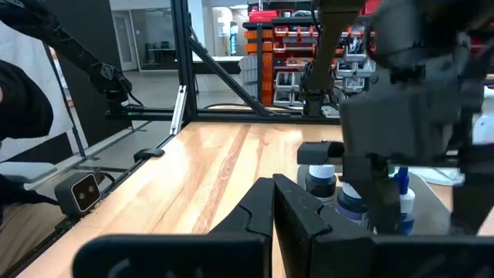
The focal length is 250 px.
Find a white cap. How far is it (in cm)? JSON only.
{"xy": [316, 173], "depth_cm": 26.9}
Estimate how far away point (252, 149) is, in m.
0.556
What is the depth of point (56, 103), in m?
2.152
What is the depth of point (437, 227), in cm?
23.7
